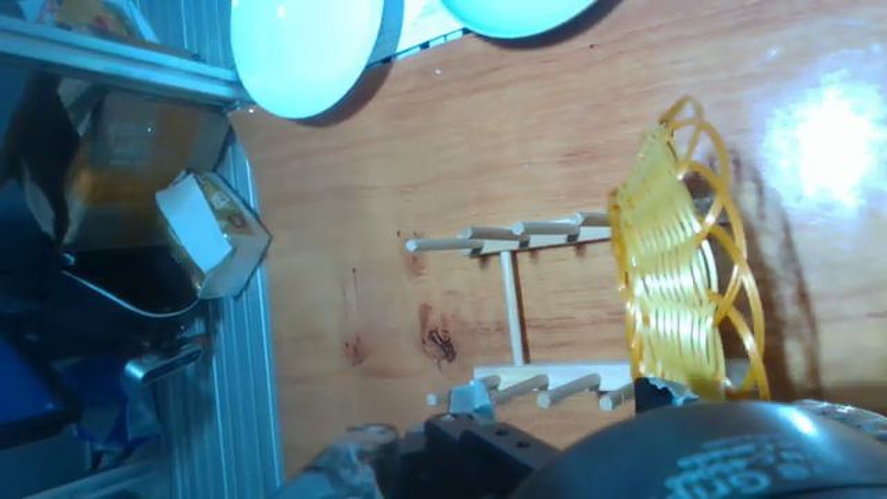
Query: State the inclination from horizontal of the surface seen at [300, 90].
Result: 29 degrees
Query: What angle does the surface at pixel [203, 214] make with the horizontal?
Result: 31 degrees
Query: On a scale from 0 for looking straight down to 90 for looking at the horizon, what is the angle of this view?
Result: 33 degrees
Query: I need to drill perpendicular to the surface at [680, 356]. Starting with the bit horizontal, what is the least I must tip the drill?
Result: 56 degrees
